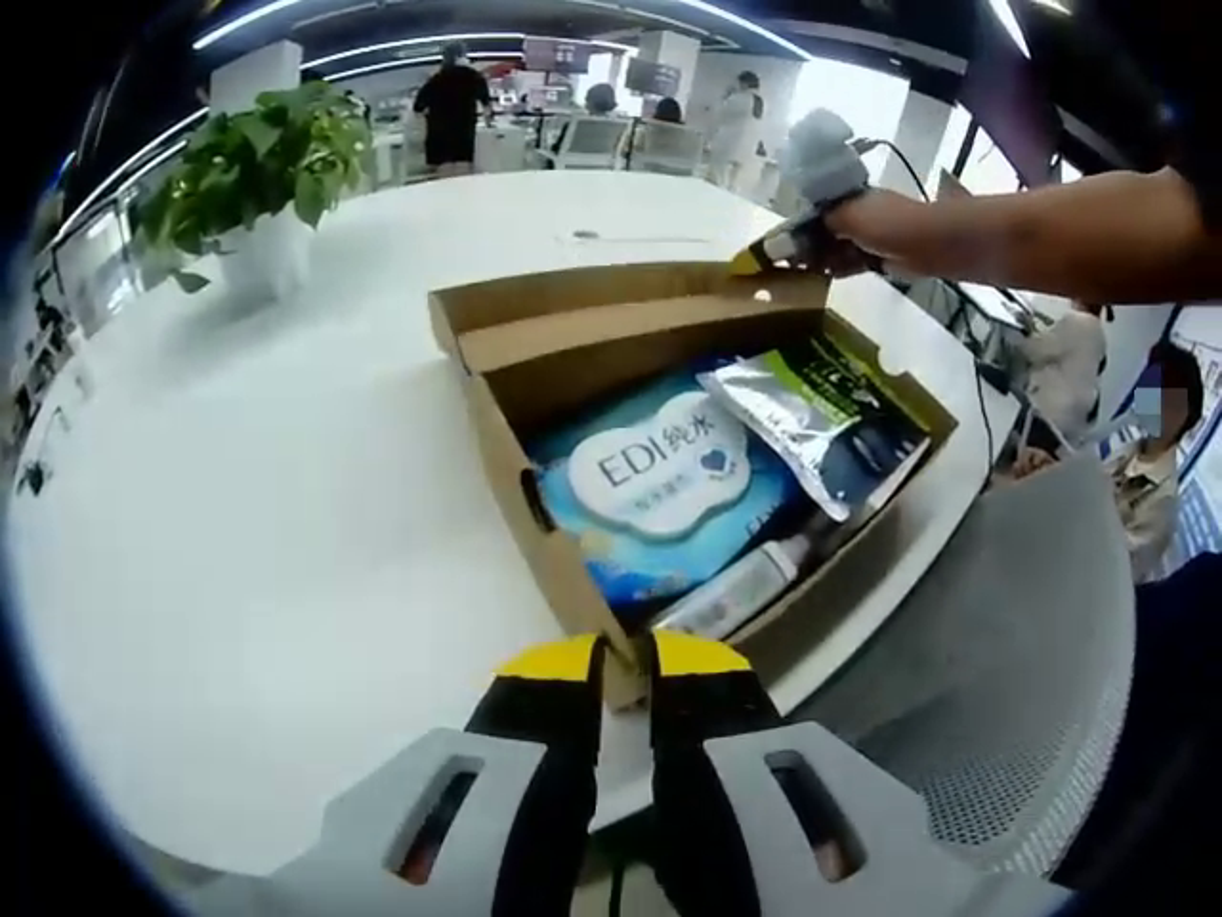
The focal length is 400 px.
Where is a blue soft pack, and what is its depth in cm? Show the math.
Location: (659, 482)
Edge pixels: (612, 404), (720, 569)
Span in the image = √((720 − 612)² + (569 − 404)²) = 197 px
True span ≈ 11.3 cm
Depth = focal length × true span / span in the image = 400 × 11.3 / 197 = 22.9 cm
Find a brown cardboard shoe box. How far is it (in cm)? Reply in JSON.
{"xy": [554, 342], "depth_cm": 20.6}
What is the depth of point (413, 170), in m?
2.053
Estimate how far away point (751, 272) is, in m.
0.352
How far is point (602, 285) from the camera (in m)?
0.331
